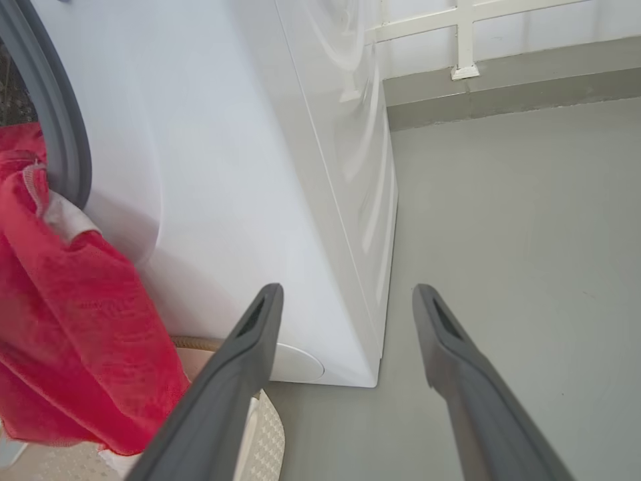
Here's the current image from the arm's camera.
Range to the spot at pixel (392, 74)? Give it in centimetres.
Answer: Estimated at 110.7 cm.
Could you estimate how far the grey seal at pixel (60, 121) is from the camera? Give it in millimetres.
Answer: Looks like 238 mm.
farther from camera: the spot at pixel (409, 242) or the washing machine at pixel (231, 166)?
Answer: It's the spot at pixel (409, 242).
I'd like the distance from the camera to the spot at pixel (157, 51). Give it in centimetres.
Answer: The spot at pixel (157, 51) sits about 17.4 cm away.
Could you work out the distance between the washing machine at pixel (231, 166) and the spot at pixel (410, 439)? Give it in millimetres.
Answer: Around 353 mm, point to point.
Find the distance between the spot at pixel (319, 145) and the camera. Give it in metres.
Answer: About 0.243 m from the camera.
